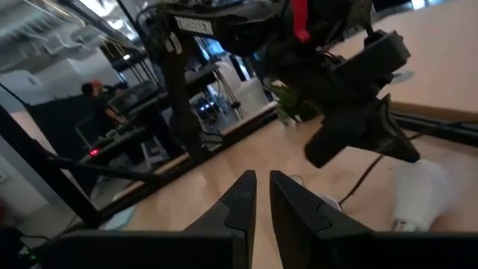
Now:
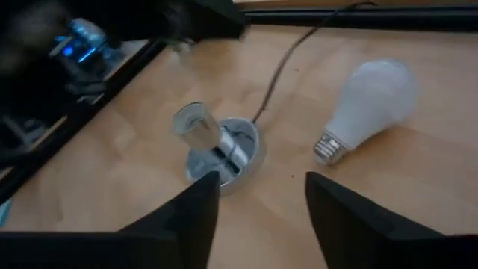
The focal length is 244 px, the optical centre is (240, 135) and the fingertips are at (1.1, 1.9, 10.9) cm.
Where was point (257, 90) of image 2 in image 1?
[347, 175]
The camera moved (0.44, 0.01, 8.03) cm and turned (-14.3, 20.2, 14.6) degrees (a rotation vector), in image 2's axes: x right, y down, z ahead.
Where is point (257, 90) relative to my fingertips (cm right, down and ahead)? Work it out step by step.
Match in image 1: (347, 175)
Lens distortion: small
Corrected for the turn = (347, 175) rotated by (14.3, -20.2, -14.6) degrees = (254, 97)
Parallax in y = 97 - 90 = 7 px, too small to triangulate
Depth: about 35.1 cm
Right of the camera = (x - centre x) * depth / focal length = (257 - 240) * 35.1 / 244 = 2.4 cm
Down from the camera = (y - centre y) * depth / focal length = (90 - 135) * 35.1 / 244 = -6.5 cm
Offset = (right, down, depth) - fingertips = (2.4, -6.5, 35.1) - (1.1, 1.9, 10.9) = (1.3, -8.4, 24.2) cm
If I closed now, would that point be between the fingertips? no
